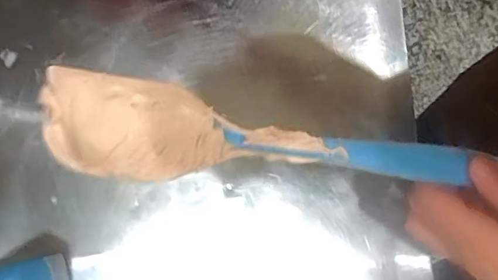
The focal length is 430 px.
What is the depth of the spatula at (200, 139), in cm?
23.6
